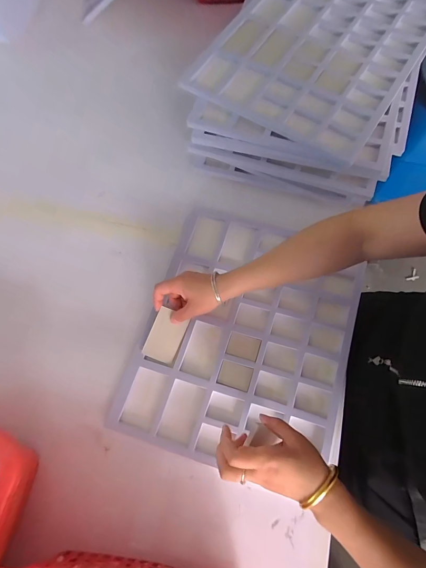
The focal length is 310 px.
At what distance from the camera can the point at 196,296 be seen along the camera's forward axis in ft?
1.550

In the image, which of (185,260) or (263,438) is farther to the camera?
(185,260)

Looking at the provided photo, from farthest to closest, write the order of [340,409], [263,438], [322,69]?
[322,69] → [340,409] → [263,438]

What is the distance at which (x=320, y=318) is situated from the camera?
0.522 metres

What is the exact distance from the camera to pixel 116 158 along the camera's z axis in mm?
632

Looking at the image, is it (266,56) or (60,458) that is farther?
(266,56)

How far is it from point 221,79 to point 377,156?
1.032 ft

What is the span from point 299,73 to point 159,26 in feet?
1.401

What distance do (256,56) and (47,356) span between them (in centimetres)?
65.5

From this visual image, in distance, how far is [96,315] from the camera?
60.0cm

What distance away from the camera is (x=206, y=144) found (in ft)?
1.836

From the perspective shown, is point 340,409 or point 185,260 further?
point 185,260

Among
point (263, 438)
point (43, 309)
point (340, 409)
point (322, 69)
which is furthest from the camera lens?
point (43, 309)

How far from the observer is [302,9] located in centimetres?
59.9

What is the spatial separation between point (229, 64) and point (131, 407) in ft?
2.089

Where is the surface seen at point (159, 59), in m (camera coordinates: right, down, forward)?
(-0.121, -0.523, 0.739)

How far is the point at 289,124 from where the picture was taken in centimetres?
51.3

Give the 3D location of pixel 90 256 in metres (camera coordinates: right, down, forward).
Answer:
(-0.235, -0.052, 0.621)

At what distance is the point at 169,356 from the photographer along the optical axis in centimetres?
52.6

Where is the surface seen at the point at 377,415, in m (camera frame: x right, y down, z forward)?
(0.255, 0.203, 0.450)

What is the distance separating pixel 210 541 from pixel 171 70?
3.065ft

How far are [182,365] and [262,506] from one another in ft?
0.811

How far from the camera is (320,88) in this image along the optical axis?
0.523m
